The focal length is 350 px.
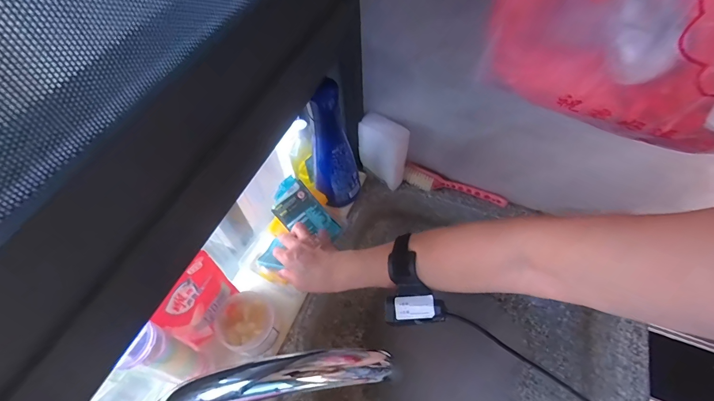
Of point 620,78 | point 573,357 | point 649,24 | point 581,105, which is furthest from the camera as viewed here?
point 573,357

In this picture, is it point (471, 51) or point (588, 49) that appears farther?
point (471, 51)

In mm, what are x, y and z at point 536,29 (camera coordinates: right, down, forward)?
(139, -132, 268)

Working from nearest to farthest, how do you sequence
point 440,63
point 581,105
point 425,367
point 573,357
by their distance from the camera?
point 581,105 < point 440,63 < point 573,357 < point 425,367

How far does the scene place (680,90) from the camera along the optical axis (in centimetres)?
24.3

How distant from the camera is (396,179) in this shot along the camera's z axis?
27.38 inches

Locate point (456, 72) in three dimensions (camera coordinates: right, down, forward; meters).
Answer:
(0.146, -0.189, 0.509)

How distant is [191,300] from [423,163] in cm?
48.2

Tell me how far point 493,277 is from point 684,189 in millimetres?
395

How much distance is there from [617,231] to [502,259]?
0.098m

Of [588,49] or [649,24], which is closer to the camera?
[649,24]

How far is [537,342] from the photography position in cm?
72.4

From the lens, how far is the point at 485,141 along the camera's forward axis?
2.004 ft

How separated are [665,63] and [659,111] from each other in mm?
39

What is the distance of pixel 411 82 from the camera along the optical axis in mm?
559

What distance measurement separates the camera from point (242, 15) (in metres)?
0.365

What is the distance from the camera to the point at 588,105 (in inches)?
11.18

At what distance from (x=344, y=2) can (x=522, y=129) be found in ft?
1.093

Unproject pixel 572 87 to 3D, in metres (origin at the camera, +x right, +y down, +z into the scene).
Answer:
(0.175, -0.092, 0.280)

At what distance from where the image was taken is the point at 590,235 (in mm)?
282

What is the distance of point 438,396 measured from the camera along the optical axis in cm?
70.6

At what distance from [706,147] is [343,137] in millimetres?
434

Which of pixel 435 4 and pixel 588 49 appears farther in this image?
pixel 435 4
